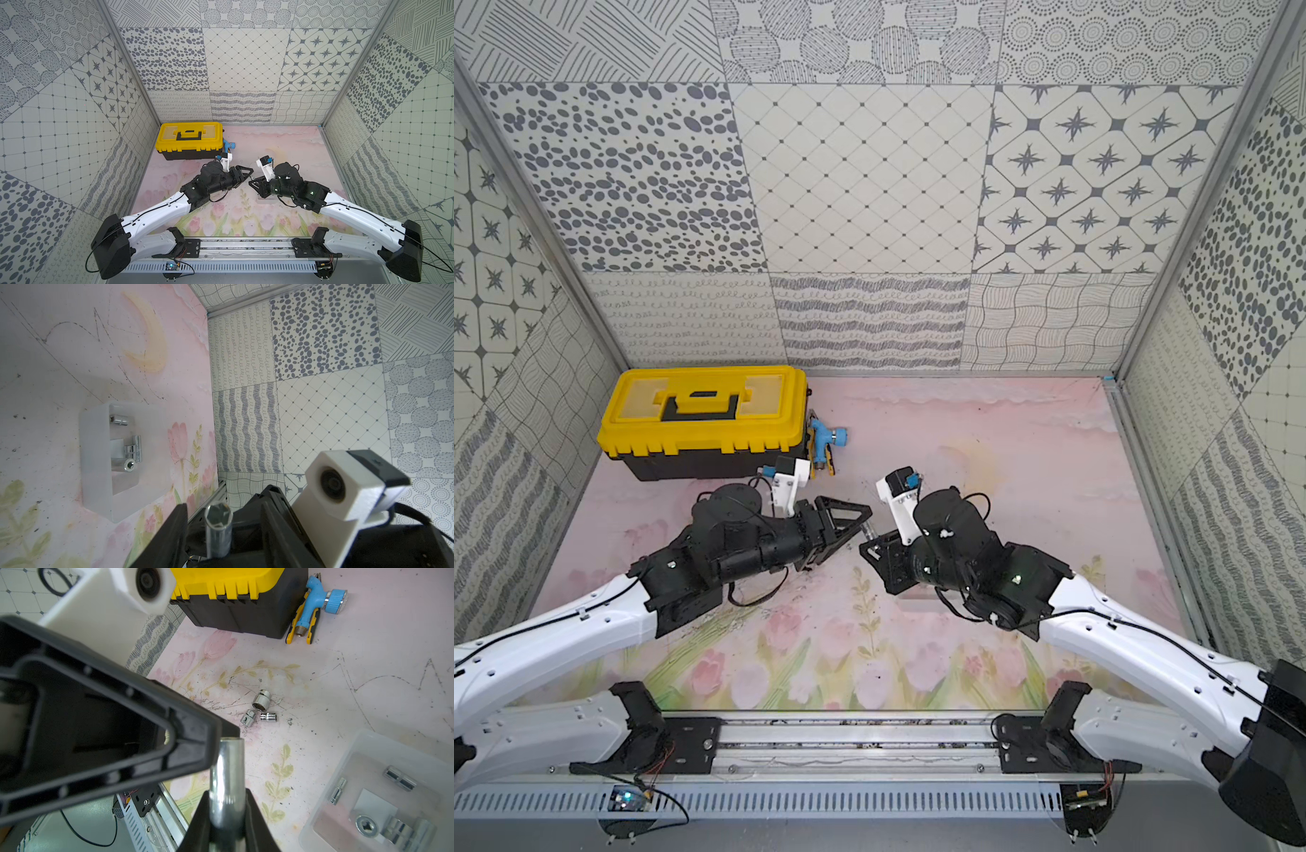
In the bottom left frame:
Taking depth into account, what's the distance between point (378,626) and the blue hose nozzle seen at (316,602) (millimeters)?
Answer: 115
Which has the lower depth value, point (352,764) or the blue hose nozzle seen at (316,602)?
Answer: point (352,764)
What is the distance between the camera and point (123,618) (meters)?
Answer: 0.105
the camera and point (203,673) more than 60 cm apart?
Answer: no
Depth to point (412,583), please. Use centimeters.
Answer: 28.1
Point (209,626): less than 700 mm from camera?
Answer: yes
